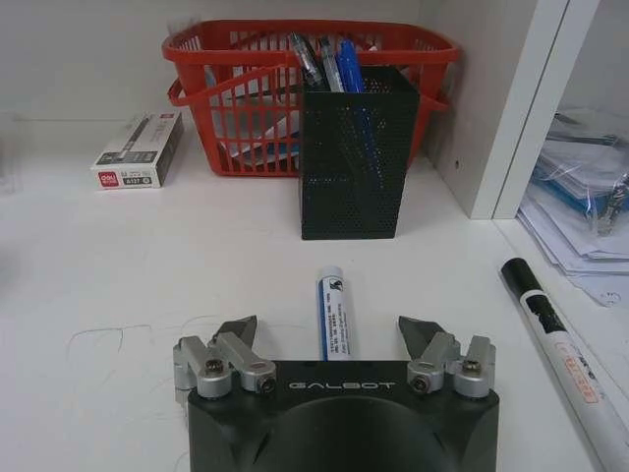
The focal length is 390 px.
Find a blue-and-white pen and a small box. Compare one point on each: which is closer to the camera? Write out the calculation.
Blue-and-white pen: at (334, 314), depth ≈ 21.1 cm
Small box: at (138, 149), depth ≈ 36.6 cm
Depths: 21.1 < 36.6
Answer: blue-and-white pen
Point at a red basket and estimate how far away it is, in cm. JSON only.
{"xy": [237, 70], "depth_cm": 29.8}
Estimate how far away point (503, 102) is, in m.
0.266
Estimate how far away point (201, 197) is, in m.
0.342
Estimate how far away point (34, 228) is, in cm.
30.0
